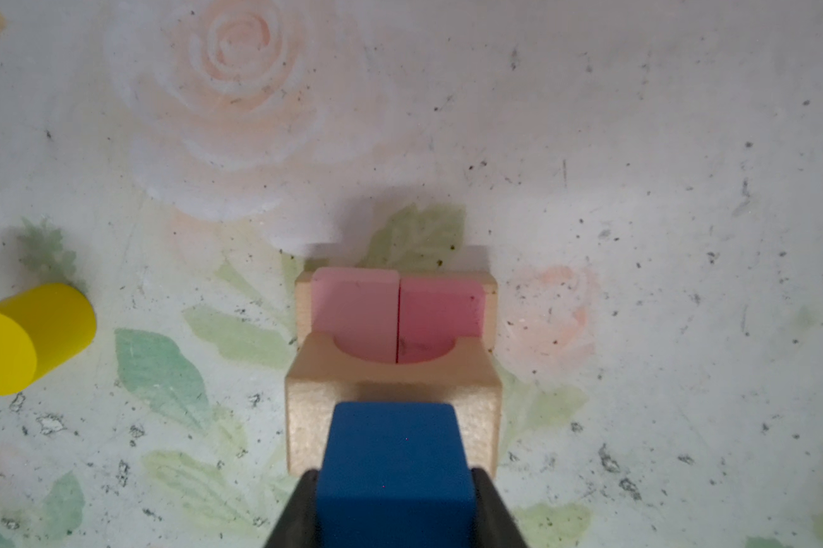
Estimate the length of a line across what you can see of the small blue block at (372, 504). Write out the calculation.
True span ≈ 2.9 cm
Edges: (316, 504), (475, 504)
Span in the image = 475 - 316 = 159 px
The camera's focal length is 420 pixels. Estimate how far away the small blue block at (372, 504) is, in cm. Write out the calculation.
Distance = focal length * true span / span in the image = 420 * 2.9 / 159 = 7.7 cm
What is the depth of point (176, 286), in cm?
17.1
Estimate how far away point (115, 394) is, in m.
0.182
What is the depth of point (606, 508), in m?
0.191
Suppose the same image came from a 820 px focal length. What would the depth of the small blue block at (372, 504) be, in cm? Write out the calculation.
Distance = focal length * true span / span in the image = 820 * 2.9 / 159 = 15.0 cm
